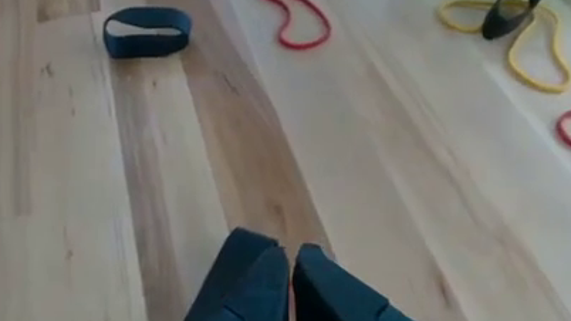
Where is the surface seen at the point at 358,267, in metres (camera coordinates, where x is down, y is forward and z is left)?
(0.049, 0.210, -0.033)

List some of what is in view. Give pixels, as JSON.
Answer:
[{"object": "dark band", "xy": [148, 31]}]

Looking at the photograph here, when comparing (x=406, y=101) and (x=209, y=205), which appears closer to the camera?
(x=209, y=205)

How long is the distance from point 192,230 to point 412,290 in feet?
0.341

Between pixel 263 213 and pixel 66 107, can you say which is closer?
pixel 263 213

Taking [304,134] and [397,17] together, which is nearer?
[304,134]

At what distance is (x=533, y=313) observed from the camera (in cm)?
20.2

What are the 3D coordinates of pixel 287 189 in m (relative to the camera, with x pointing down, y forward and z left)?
(0.015, 0.234, 0.000)

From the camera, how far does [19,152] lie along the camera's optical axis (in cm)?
23.9

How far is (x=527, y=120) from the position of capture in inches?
10.63

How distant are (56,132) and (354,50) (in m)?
0.187

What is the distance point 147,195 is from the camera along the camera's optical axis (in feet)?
0.746

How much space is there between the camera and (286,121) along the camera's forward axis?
10.30 inches

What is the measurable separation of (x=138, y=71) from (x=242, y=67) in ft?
0.210

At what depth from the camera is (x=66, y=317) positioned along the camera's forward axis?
18.8 cm

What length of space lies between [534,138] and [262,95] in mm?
152

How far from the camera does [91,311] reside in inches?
7.49

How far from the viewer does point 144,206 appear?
223mm
